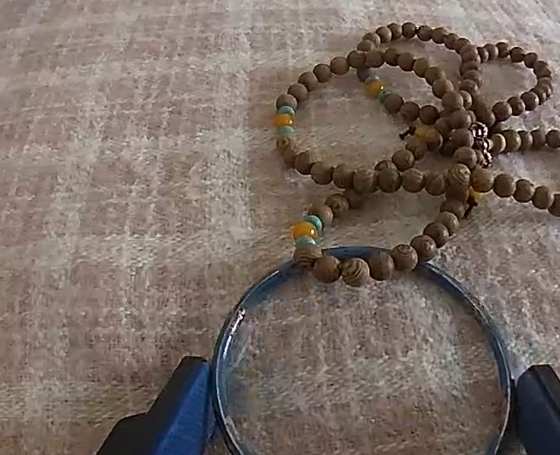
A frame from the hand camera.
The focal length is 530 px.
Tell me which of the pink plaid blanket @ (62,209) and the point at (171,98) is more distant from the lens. point at (171,98)
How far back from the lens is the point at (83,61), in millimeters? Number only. 187
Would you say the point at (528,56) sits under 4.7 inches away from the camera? No
